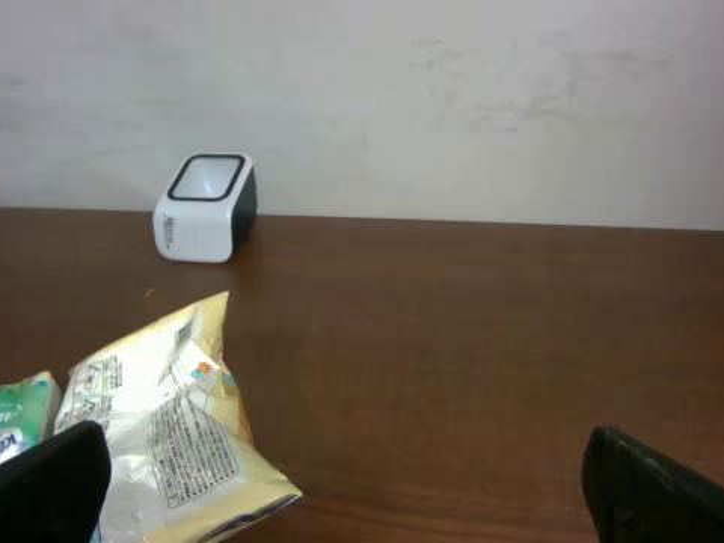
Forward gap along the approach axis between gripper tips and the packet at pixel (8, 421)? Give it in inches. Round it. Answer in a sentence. The remaining forward travel before the fingers are even with the packet at pixel (8, 421) is 6 inches.
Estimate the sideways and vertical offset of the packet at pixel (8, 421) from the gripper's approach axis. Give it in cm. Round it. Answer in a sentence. The in-plane displacement from the gripper axis to the packet at pixel (8, 421) amounts to 21 centimeters to the left and 14 centimeters down.
